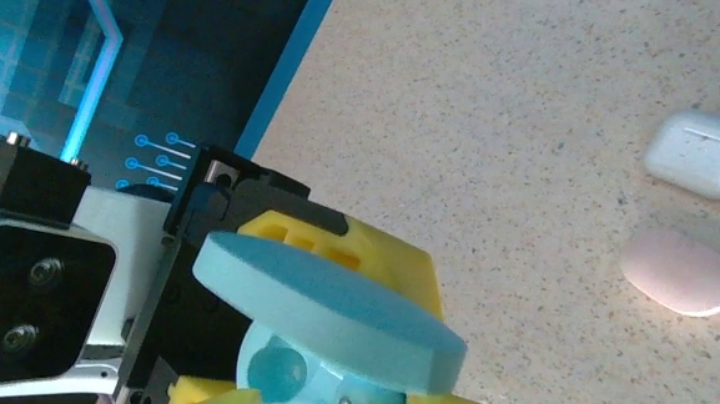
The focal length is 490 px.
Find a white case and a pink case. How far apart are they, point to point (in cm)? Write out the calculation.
White case: pixel (689, 152), depth ~ 29.0 cm
Pink case: pixel (674, 271), depth ~ 27.9 cm
Gap across the image ~ 7.2 cm
Depth gap = 29.0 - 27.9 = 1.1 cm
Total distance = sqrt(gap across the image**2 + depth gap**2) = sqrt(7.2**2 + 1.1**2) = 7.3 cm
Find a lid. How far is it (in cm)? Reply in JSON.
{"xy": [325, 308], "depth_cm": 7.7}
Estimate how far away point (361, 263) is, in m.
0.121
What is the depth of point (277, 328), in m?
0.080
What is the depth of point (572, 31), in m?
0.385
